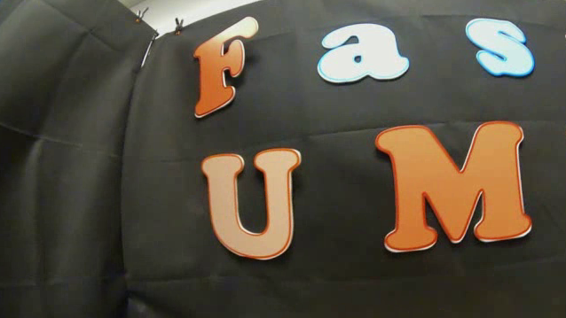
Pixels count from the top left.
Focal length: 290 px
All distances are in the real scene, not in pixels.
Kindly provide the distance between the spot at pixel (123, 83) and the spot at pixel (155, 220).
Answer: 0.620 m.
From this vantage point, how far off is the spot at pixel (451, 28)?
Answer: 0.678 m.
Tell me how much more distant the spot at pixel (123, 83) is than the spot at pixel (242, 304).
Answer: 0.268 m.
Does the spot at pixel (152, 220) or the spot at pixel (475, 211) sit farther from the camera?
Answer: The spot at pixel (152, 220).
